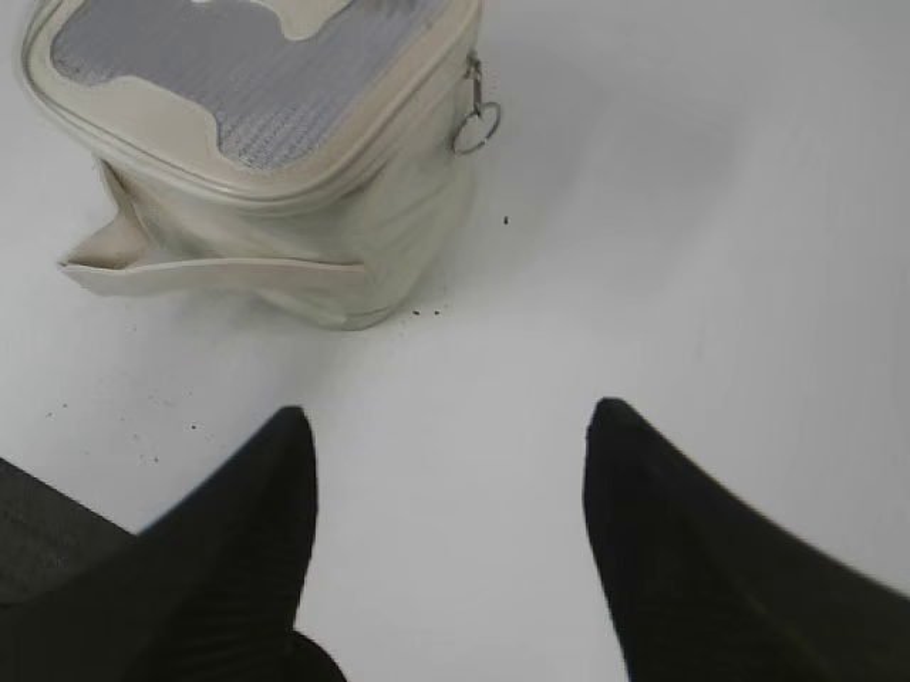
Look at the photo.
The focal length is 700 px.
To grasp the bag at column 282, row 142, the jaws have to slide left.
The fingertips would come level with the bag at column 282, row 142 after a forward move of 16.5 centimeters.
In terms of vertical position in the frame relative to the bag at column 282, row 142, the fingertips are further down.
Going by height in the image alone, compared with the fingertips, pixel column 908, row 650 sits lower.
